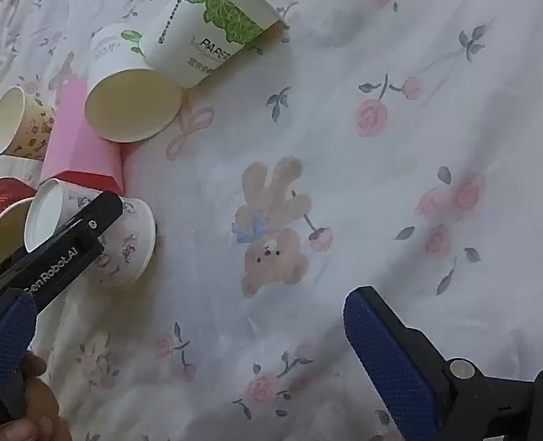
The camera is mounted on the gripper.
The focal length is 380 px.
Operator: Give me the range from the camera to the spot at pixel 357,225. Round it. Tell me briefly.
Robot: Estimated at 19 cm.
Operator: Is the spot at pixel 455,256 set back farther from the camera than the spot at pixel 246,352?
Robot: no
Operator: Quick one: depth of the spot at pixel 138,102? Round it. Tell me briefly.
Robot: Roughly 24 cm from the viewpoint.
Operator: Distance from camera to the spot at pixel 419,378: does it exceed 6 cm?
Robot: yes
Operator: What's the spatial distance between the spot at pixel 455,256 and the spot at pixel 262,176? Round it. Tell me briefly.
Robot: Just about 12 cm.
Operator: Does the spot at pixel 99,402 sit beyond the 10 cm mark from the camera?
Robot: yes
